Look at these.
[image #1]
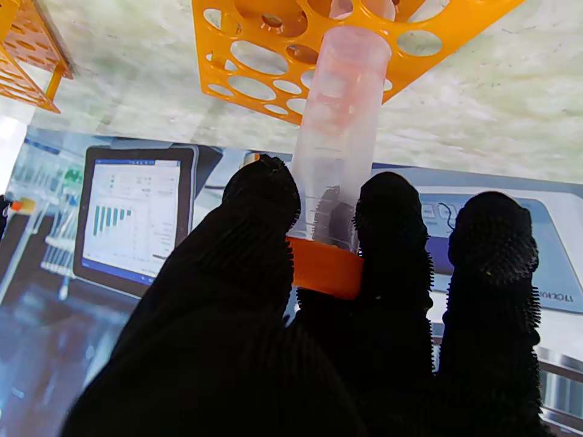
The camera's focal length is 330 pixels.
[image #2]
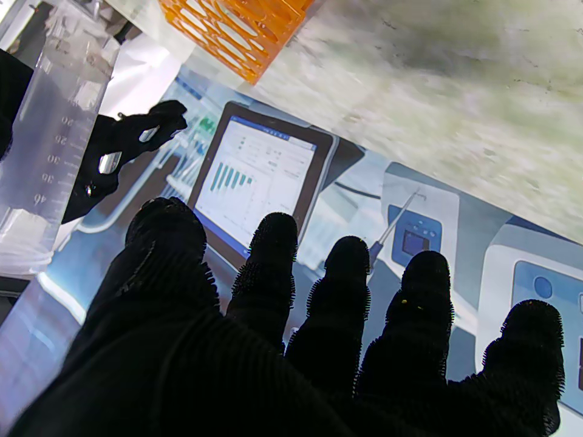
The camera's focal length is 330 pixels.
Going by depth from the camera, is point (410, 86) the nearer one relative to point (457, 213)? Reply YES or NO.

YES

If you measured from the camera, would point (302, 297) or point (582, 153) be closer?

point (582, 153)

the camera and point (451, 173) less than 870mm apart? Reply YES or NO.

YES

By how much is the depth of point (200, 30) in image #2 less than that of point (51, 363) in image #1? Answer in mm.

553

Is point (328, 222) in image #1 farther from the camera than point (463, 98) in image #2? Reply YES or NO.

NO

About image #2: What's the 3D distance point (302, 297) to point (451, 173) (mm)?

379

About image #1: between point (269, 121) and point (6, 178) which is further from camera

point (6, 178)

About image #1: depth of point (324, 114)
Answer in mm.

128

